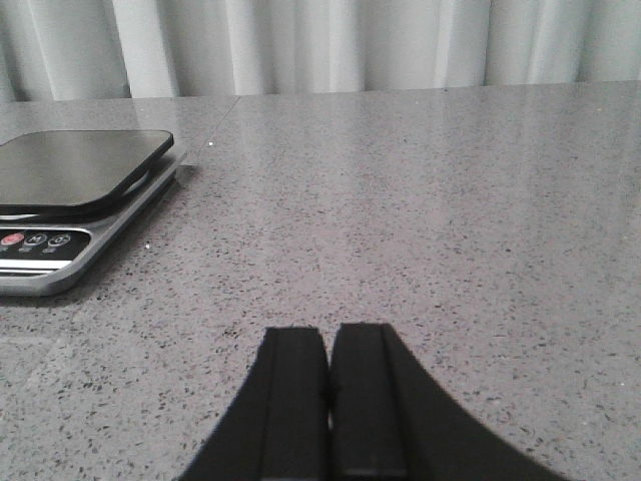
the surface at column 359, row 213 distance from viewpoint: 34.2 centimeters
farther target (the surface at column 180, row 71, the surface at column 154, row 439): the surface at column 180, row 71
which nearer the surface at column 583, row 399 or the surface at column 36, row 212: the surface at column 583, row 399
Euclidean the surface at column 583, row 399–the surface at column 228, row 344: 15.0 centimeters
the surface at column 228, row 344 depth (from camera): 23.0 centimeters
